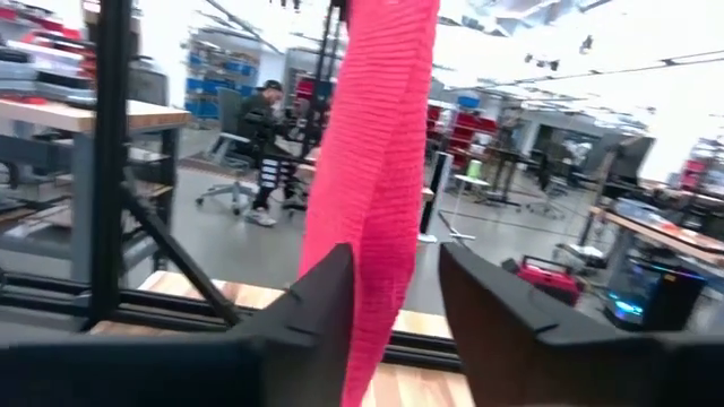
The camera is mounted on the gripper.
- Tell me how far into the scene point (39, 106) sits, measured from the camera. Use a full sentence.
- Along the camera's viewing axis, point (39, 106) is 1.08 m out.
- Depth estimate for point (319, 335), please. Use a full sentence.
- The camera depth at point (319, 335) is 0.06 m.
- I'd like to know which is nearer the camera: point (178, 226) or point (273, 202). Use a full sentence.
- In the depth comparison of point (178, 226) and point (273, 202), the closer one is point (178, 226).
